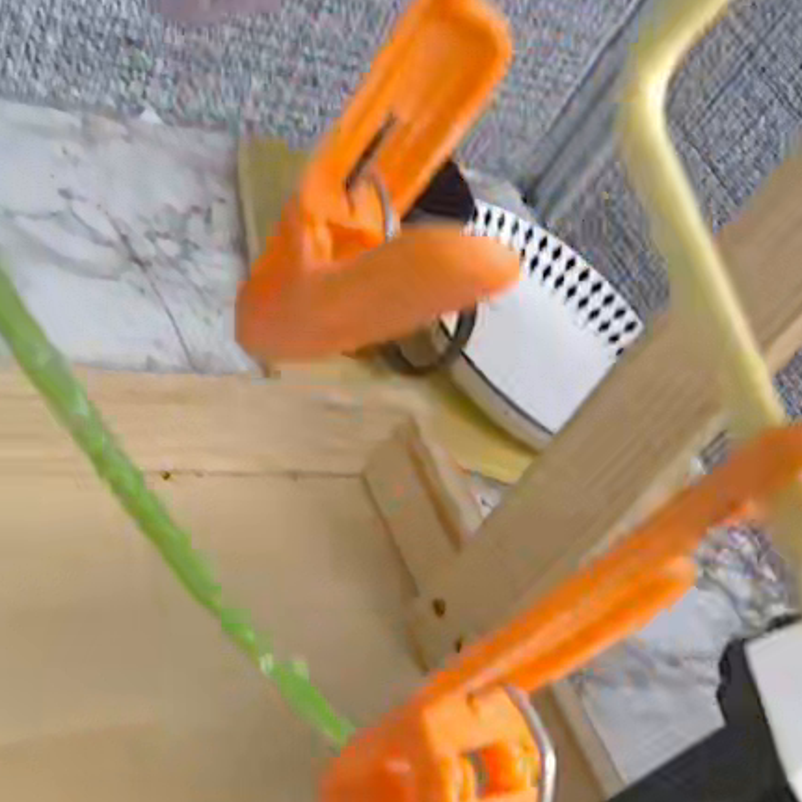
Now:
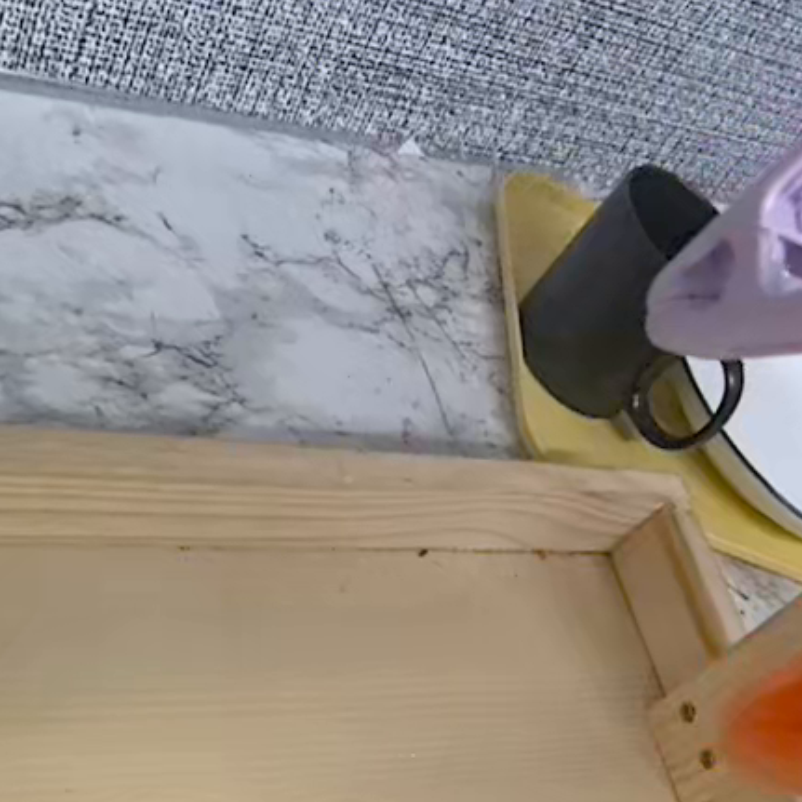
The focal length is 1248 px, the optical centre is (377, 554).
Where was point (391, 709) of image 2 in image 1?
[136, 617]
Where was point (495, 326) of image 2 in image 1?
[238, 274]
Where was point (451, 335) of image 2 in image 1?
[193, 283]
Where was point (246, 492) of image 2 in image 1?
out of view
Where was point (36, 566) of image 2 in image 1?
out of view
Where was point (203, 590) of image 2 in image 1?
out of view
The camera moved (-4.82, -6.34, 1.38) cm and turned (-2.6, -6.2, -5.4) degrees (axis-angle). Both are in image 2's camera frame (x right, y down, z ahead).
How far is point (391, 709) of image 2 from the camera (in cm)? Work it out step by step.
Same point in image 1: (136, 617)
Lens distortion: small, but non-square pixels can throw off triangulation
Estimated depth ≈ 49.3 cm
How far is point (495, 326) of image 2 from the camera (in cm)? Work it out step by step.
Same point in image 1: (238, 274)
Lens distortion: small, but non-square pixels can throw off triangulation
Estimated depth ≈ 66.0 cm
